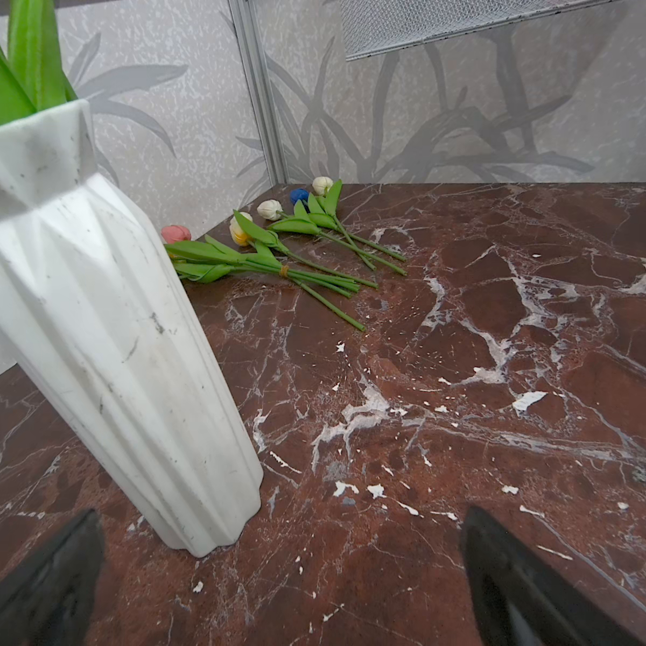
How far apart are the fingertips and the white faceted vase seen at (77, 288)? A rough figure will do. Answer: 11 centimetres.
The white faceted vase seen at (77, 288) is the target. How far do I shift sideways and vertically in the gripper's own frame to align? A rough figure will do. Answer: 8 centimetres left, 4 centimetres up.
